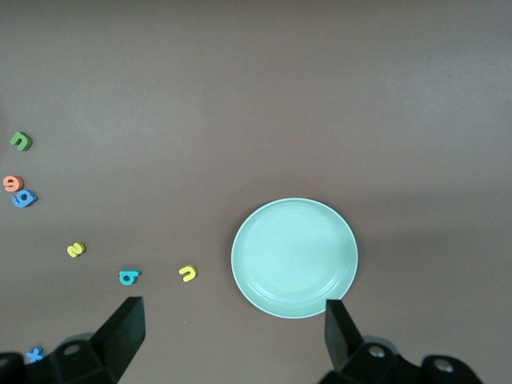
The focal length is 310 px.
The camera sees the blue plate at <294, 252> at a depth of 50.3 cm.
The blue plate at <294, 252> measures 19.7 cm across.
